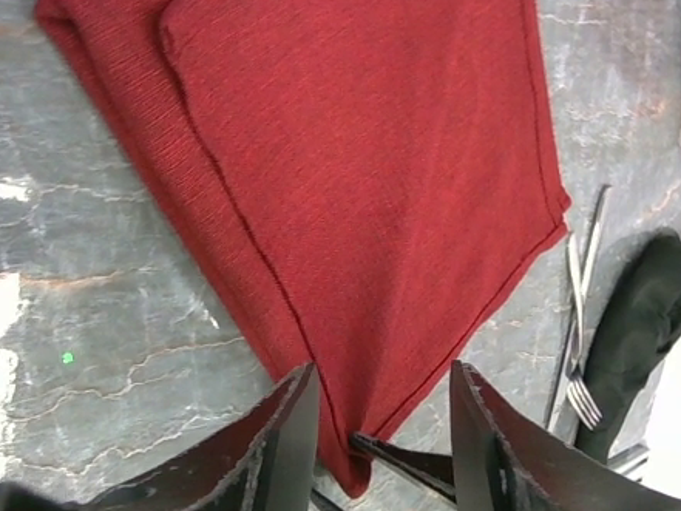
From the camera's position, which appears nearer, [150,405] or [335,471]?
[150,405]

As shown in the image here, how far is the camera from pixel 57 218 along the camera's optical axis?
18.8 centimetres

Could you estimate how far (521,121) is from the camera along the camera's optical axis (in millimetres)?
362

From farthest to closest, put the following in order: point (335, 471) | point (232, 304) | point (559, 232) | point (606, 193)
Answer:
point (606, 193) > point (559, 232) > point (335, 471) > point (232, 304)

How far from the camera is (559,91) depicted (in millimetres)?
391

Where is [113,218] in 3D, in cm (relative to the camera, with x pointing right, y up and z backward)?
(-7.2, 1.1, -20.0)

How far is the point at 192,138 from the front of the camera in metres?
0.20

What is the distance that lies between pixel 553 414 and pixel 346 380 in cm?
29.1

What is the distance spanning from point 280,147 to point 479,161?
0.15m

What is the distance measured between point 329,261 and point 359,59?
8.5cm

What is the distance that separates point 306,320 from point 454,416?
134mm

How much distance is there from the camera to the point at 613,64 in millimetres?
440

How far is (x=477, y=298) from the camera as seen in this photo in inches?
14.41

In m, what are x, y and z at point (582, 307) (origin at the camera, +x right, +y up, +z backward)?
(0.203, -0.044, -0.490)

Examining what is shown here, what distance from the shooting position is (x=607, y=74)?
0.44 m

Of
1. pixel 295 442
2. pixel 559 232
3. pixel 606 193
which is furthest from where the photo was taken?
pixel 606 193

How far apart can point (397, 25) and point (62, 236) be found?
0.16 meters

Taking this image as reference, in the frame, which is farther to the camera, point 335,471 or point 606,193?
point 606,193

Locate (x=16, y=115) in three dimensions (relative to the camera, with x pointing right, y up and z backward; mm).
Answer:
(-89, 38, -176)

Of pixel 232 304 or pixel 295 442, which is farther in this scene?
pixel 232 304

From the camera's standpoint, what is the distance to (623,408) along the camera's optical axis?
0.56 meters

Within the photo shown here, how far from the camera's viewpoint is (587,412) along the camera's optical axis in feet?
1.73

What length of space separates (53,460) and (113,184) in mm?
93
